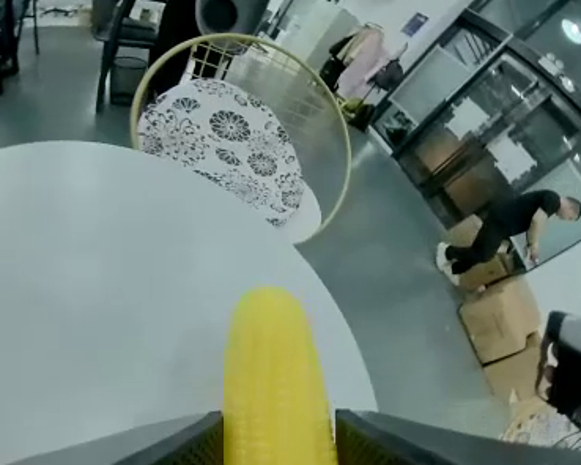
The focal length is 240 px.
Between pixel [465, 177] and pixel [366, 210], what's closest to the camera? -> pixel [366, 210]
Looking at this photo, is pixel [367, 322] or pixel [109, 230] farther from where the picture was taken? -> pixel [367, 322]
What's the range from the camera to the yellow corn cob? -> 0.08m
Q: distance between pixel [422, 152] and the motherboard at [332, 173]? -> I don't see the motherboard anywhere in the frame.
